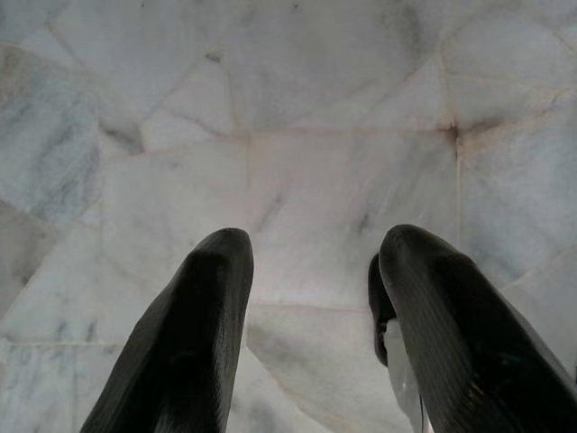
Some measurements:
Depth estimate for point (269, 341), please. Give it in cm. 70.1cm.
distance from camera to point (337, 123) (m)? 0.671m.
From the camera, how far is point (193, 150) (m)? 0.730m.
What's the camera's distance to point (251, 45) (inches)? 27.7in.
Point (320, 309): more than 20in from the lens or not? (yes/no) Yes.
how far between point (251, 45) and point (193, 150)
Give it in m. 0.233m.
